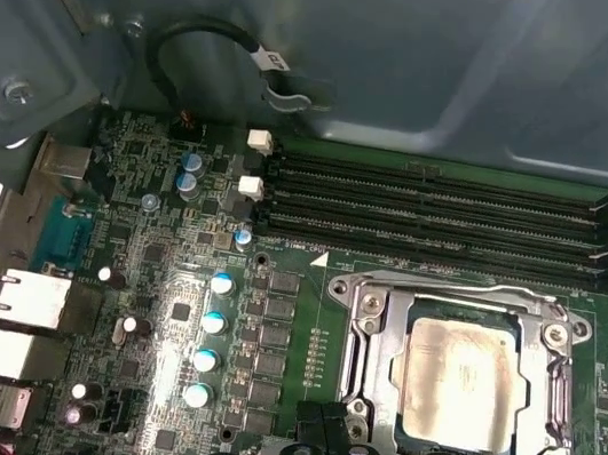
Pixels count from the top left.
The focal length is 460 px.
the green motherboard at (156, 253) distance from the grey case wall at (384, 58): 0.111 meters
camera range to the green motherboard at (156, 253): 0.179 meters
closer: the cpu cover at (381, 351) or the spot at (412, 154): the cpu cover at (381, 351)
